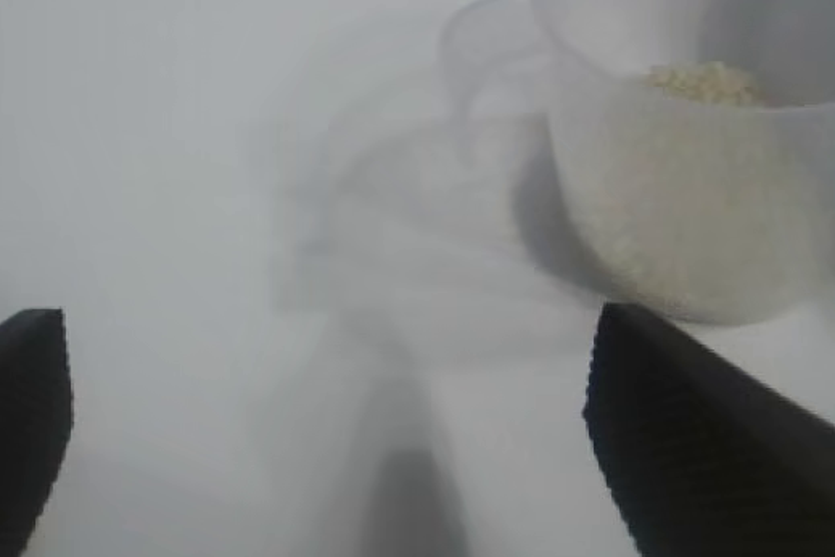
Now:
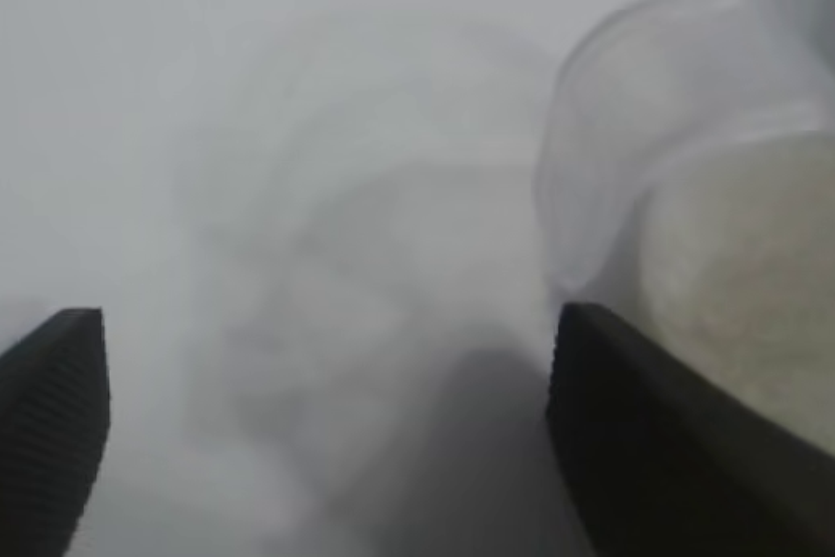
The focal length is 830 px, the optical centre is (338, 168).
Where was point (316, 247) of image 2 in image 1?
[351, 193]
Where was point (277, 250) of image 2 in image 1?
[324, 198]
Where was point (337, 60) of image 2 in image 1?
[360, 61]
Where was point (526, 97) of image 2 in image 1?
[500, 69]
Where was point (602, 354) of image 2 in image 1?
on the gripper
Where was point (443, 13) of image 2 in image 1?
[438, 15]
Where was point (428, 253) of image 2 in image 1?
[430, 188]
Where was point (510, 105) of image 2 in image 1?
[488, 77]
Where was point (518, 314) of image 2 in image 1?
[493, 221]
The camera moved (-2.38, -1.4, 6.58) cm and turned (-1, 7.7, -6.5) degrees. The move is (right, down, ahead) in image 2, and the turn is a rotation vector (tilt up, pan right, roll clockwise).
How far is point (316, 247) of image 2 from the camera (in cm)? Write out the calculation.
Same point in image 1: (351, 193)
Lens distortion: small
Without the rotation = (351, 193) rotated by (1, -7.7, 6.5) degrees = (237, 174)
Shift in x = 237 − 316 = -79 px
Pixels from centre = 237 − 338 = -101 px
Depth = (focal length × move right − pixels from centre × move ahead) / shift = (830 × (-2.38) − (-101) × 6.58) / (-79) = (-1975.4 − (-664.58)) / (-79) = -1310.82 / (-79) = 16.6 cm
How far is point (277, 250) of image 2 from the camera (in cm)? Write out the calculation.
Same point in image 1: (324, 198)
Lens distortion: small
Without the rotation = (324, 198) rotated by (1, -7.7, 6.5) degrees = (209, 176)
Shift in y = 176 − 250 = -74 px
Pixels from centre = 176 − 168 = 8 px
Depth = (focal length × move down − pixels from centre × move ahead) / shift = (830 × (-1.4) − 8 × 6.58) / (-74) = (-1162 − 52.64) / (-74) = -1214.64 / (-74) = 16.4 cm
